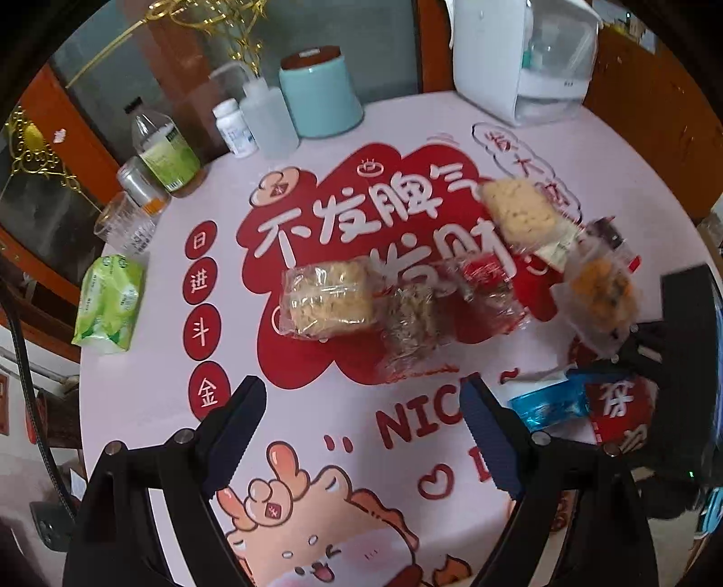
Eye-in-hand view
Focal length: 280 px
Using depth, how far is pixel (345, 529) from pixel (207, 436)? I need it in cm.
About 16.7 cm

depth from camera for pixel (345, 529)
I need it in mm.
About 165 mm

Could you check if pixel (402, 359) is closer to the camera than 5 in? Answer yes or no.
No

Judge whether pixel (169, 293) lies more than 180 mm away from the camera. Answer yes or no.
Yes

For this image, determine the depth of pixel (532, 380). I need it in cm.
About 19.0 cm

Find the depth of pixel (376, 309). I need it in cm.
About 20.8 cm

